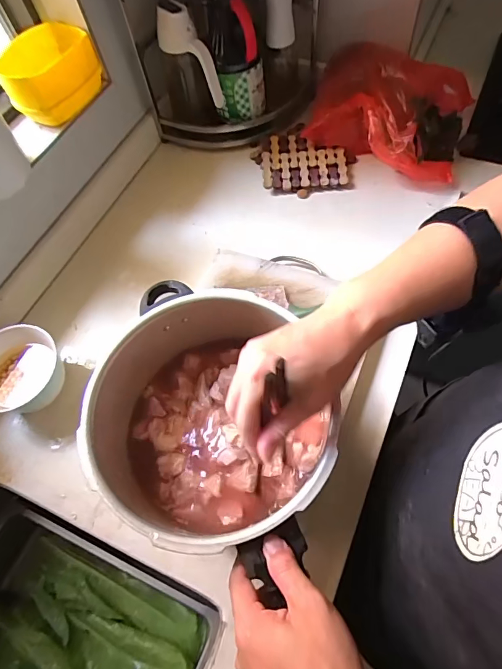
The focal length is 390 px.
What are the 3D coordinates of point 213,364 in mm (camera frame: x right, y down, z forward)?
(-47, 37, 486)

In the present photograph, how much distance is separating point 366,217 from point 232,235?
24.0 centimetres

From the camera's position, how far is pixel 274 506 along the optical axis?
412 mm

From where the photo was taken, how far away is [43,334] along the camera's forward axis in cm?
56.6

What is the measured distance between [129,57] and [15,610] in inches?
34.46

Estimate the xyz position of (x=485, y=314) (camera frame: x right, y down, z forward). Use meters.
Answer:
(0.214, -0.019, 0.355)

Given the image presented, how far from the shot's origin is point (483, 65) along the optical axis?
1.092 meters

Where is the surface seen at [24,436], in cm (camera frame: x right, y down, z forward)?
(-31.6, 14.3, 55.6)

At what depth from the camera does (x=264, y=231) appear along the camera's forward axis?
71.8 centimetres

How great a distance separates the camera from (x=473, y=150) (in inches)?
27.70

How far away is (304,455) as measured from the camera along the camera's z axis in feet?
1.355

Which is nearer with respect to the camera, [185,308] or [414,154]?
[185,308]

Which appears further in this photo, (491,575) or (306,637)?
(306,637)

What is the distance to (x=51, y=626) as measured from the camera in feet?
1.815

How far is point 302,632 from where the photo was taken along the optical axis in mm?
253

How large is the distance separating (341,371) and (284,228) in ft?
1.568

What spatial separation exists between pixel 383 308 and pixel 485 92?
0.720m

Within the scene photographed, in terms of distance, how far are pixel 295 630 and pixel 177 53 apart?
31.49 inches

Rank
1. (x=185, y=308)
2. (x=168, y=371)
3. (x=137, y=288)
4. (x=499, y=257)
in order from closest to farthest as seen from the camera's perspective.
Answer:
(x=499, y=257), (x=185, y=308), (x=168, y=371), (x=137, y=288)

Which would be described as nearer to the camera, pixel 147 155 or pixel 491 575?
pixel 491 575

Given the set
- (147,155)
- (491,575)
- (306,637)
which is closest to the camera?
(491,575)

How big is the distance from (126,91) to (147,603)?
821 mm

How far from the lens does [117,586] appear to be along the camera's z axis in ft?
1.852
